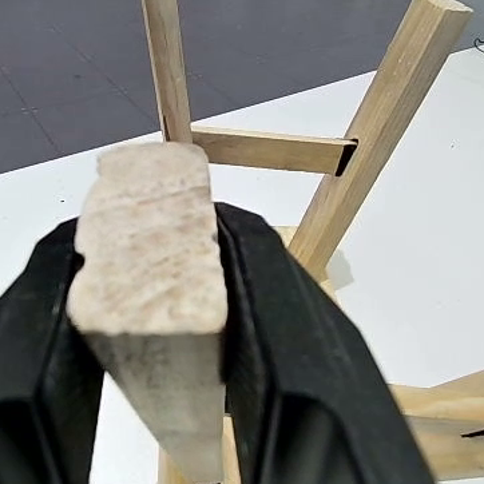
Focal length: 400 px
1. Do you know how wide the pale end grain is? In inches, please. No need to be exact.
Roughly 1 inch.
